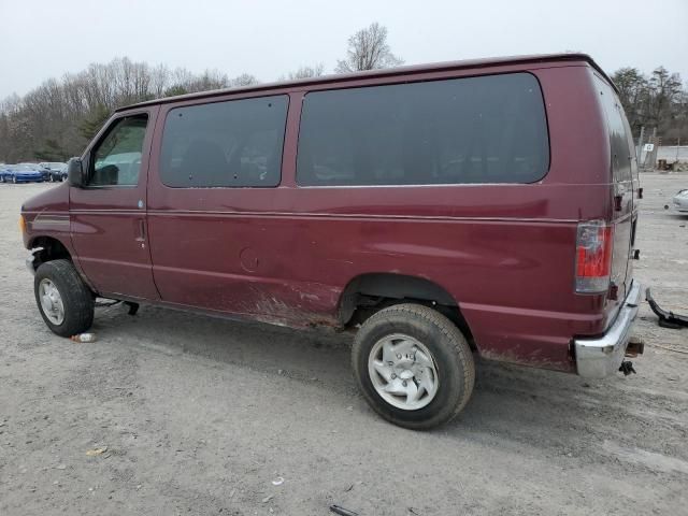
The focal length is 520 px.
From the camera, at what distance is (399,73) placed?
315 cm

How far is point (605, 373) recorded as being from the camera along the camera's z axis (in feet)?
9.05

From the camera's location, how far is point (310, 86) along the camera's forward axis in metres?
3.47

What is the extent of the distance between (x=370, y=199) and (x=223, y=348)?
230 centimetres

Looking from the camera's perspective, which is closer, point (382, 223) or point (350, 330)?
point (382, 223)

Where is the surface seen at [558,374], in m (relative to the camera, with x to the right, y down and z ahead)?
(1.68, 0.91, 4.04)

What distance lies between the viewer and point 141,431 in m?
3.27

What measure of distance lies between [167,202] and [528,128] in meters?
2.73

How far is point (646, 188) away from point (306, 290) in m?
24.3

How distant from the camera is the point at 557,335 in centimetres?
275

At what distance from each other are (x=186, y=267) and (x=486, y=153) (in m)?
2.46

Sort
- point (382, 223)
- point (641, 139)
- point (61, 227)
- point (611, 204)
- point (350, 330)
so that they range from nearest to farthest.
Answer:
point (611, 204), point (382, 223), point (350, 330), point (61, 227), point (641, 139)

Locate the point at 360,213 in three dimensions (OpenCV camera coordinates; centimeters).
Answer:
(10, -27, 317)

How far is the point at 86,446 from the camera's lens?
10.2 feet

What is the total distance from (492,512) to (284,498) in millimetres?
1037

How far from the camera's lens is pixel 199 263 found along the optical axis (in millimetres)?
3986

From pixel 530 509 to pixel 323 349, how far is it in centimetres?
239

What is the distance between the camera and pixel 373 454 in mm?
3012

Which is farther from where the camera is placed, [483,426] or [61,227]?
[61,227]

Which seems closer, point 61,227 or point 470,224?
point 470,224

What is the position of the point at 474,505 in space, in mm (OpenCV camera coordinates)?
(649, 1231, 2562)

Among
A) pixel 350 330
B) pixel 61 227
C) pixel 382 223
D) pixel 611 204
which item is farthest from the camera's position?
pixel 61 227

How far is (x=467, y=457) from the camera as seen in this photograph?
2.97m
